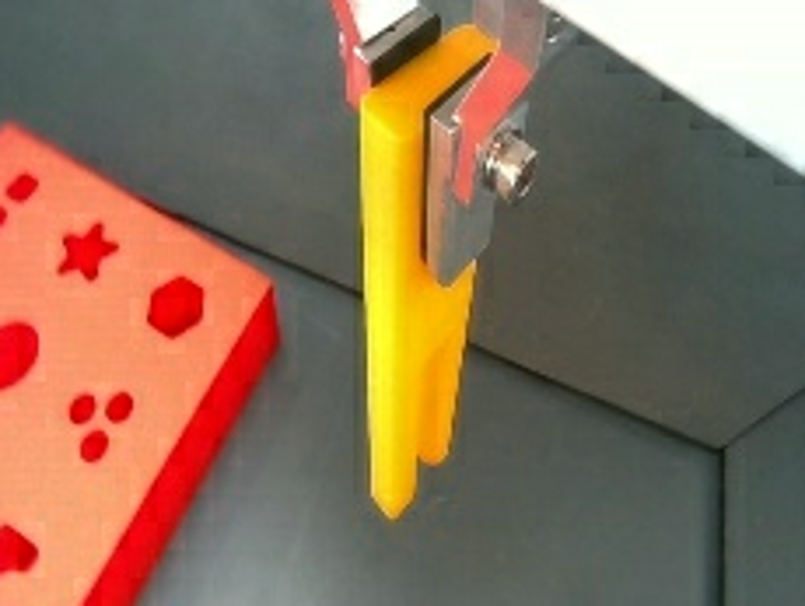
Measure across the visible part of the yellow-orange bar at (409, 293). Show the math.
Real span ≈ 15.7 cm
Edge pixels: (393, 516), (428, 52)
Apparent span = sqrt((428 - 393)^2 + (516 - 52)^2) = 465 px
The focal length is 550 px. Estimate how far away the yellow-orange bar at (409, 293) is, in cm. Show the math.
Distance from the camera = focal length * real span / apparent span = 550 * 15.7 / 465 = 18.6 cm
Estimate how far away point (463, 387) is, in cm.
38.3
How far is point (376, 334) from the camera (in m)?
0.173
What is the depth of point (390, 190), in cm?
13.3
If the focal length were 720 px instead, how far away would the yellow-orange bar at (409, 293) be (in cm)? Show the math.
Distance from the camera = focal length * real span / apparent span = 720 * 15.7 / 465 = 24.3 cm
